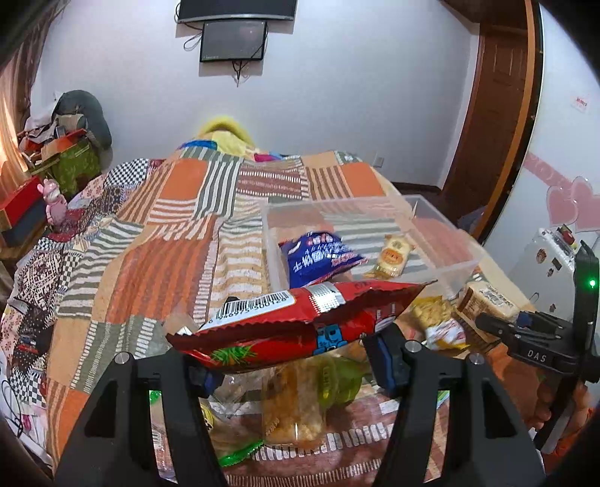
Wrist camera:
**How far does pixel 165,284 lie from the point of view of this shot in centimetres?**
About 28.3 cm

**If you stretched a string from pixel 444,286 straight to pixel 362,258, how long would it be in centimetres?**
About 10.9 cm

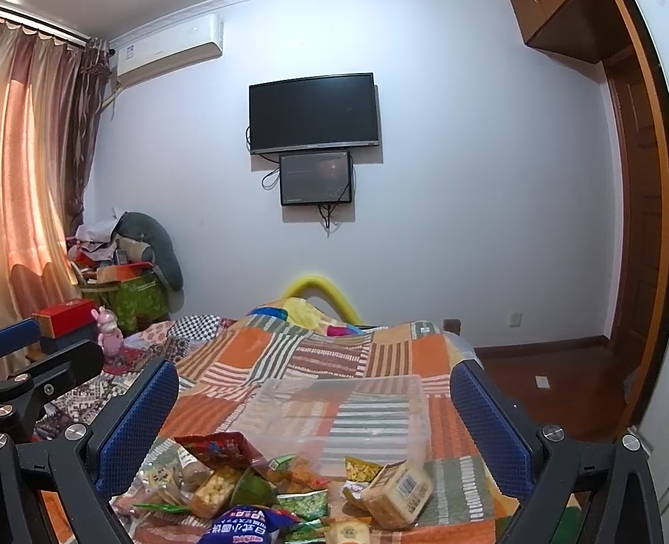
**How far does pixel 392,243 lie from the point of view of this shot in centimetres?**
About 179.6 cm

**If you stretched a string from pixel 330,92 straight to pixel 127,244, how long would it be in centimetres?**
About 152.9 cm

